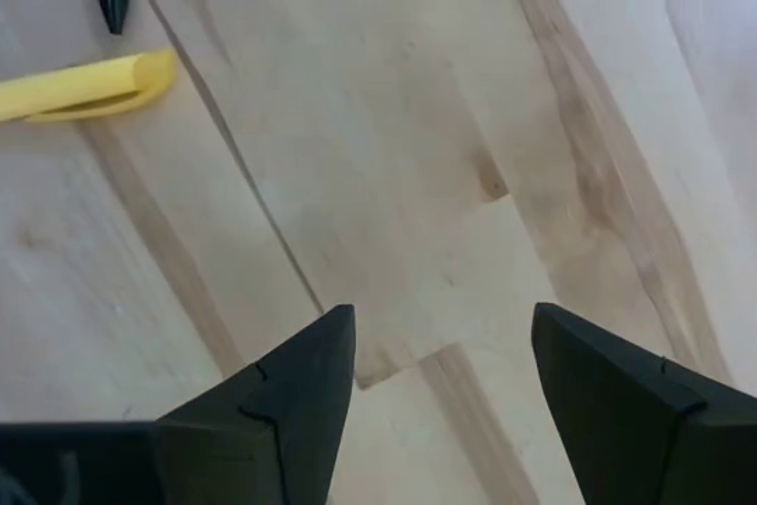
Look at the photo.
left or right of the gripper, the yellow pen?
Left
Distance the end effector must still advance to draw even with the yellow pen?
About 6.4 cm
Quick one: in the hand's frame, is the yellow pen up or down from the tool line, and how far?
Up by 5.4 cm
